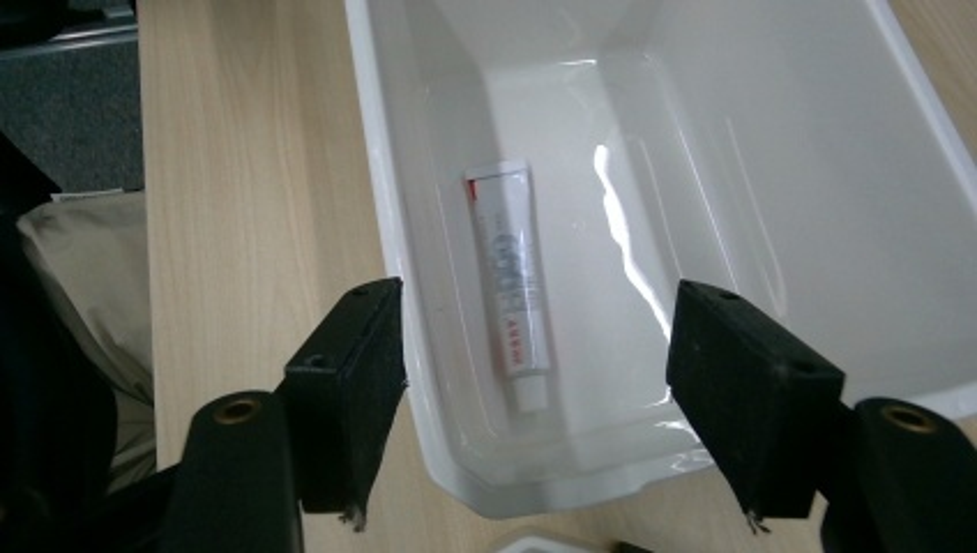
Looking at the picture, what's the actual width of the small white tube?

About 26 mm

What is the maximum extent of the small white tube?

About 138 mm

